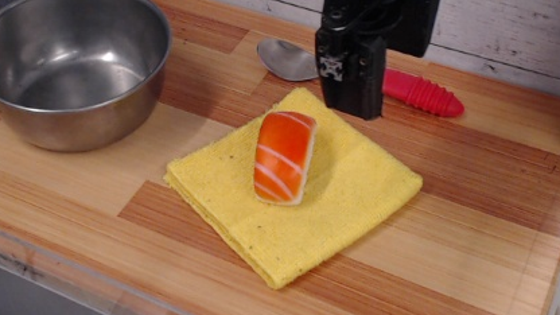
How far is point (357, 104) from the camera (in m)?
0.377
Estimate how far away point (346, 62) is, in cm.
34.5
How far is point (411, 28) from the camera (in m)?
0.408
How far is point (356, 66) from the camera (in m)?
0.350
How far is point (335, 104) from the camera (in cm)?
38.5
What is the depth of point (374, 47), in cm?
34.2
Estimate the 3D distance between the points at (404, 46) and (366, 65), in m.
0.079
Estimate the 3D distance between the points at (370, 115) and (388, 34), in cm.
6.5
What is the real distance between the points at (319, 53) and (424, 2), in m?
0.071
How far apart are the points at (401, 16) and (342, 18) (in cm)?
8.5
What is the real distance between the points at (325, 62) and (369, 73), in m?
0.020
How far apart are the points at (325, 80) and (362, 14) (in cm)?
4.4
